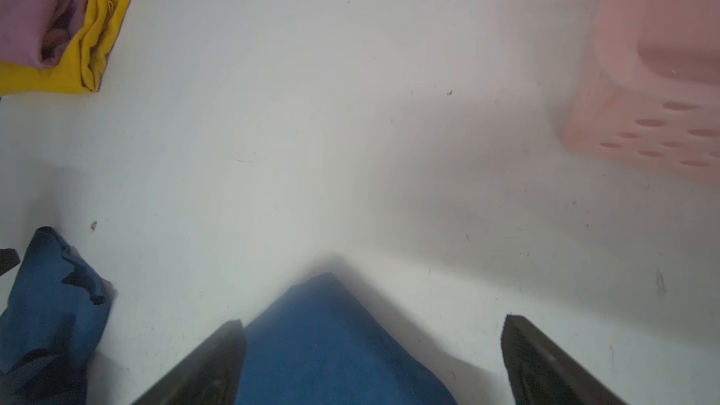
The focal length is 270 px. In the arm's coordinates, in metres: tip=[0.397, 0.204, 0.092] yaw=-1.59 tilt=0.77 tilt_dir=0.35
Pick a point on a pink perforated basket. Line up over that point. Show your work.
Pink perforated basket: at (646, 117)
Going straight down, the gripper lands at: (395, 290)
Gap right in the picture ≈ 0.105 m
Gap up in the picture ≈ 0.070 m
Picture right, in the arm's axes = (cos(yaw), sin(yaw)) = (cos(-1.59), sin(-1.59)) = (-0.019, -1.000)
Picture up, in the arm's axes = (-sin(yaw), cos(yaw)) = (1.000, -0.019)
Move = gap right * picture right + gap up * picture up = 0.105 * (-0.019, -1.000) + 0.070 * (1.000, -0.019) = (0.068, -0.106) m
Target = tip + move = (0.397, 0.204) + (0.068, -0.106) = (0.465, 0.098) m
Distance to move = sqrt(0.068^2 + (-0.106)^2) = 0.126 m
Lined up already (within 0.02 m)? 0.126 >= 0.02, so no
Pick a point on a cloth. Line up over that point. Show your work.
Cloth: at (74, 77)
Going straight down, the gripper lands at: (395, 290)
Gap right in the picture ≈ -0.362 m
Gap up in the picture ≈ 0.200 m
Picture right, in the arm's axes = (cos(yaw), sin(yaw)) = (cos(-1.59), sin(-1.59)) = (-0.019, -1.000)
Picture up, in the arm's axes = (-sin(yaw), cos(yaw)) = (1.000, -0.019)
Move = gap right * picture right + gap up * picture up = -0.362 * (-0.019, -1.000) + 0.200 * (1.000, -0.019) = (0.207, 0.358) m
Target = tip + move = (0.397, 0.204) + (0.207, 0.358) = (0.604, 0.562) m
Distance to move = sqrt(0.207^2 + 0.358^2) = 0.414 m
Lined up already (within 0.02 m)? 0.414 >= 0.02, so no
